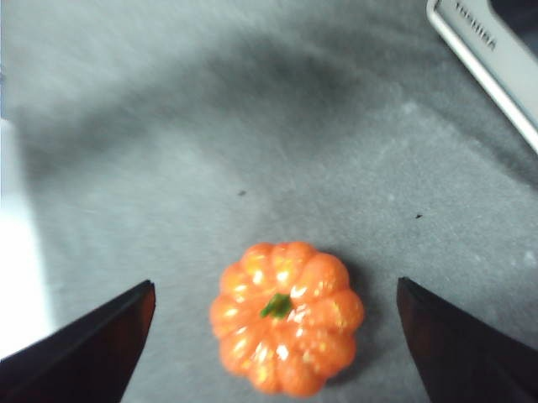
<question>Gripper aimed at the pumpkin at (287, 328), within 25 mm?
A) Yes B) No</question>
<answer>B)</answer>
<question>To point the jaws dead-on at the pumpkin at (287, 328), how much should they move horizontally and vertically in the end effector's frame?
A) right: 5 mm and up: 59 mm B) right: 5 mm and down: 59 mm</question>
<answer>B)</answer>
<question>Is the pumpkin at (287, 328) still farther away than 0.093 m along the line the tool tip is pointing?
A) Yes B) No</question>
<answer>B)</answer>
